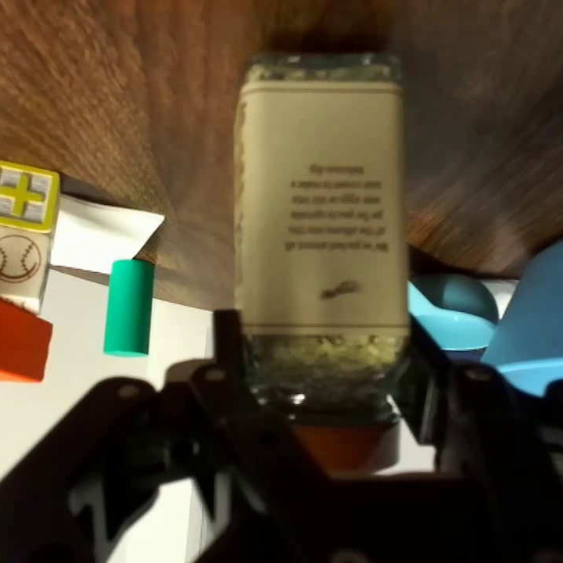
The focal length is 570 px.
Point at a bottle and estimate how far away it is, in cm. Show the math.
Position in the image: (321, 231)
Opposite edges: (316, 54), (324, 426)
Size in the image = √((324 − 316)² + (426 − 54)²) = 372 px
Actual size ≈ 9.4 cm
Depth = focal length × actual size ÷ size in the image = 570 × 9.4 ÷ 372 = 14.4 cm
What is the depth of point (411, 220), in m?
0.27
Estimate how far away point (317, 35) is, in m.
0.15
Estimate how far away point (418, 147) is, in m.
0.20
